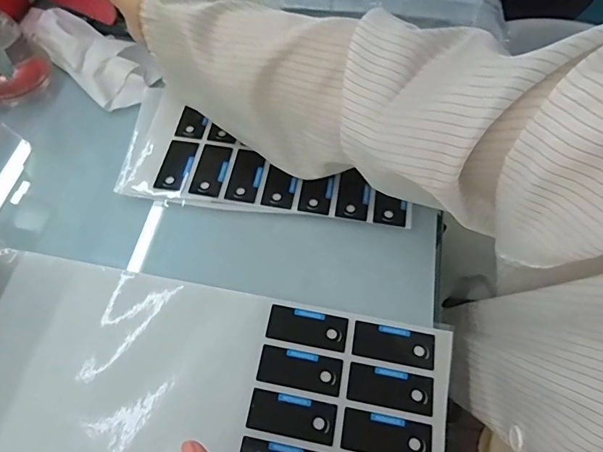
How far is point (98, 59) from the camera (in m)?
0.458
